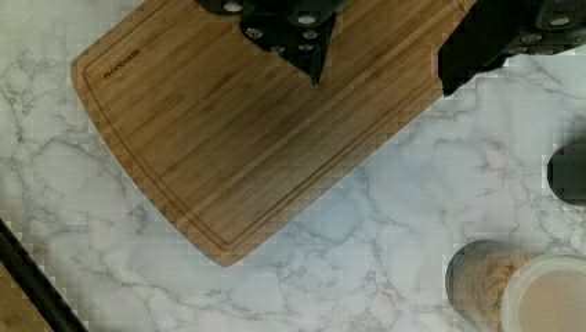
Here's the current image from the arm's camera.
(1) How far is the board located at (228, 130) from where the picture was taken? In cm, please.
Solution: About 47.5cm from the camera.
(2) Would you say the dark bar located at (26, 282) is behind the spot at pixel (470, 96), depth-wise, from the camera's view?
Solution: no
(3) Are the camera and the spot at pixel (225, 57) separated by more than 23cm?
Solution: yes
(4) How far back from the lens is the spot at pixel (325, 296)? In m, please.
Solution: 0.475m.
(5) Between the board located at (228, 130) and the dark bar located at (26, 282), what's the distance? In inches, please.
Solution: My estimate is 9.4in.
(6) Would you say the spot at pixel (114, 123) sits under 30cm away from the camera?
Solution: no
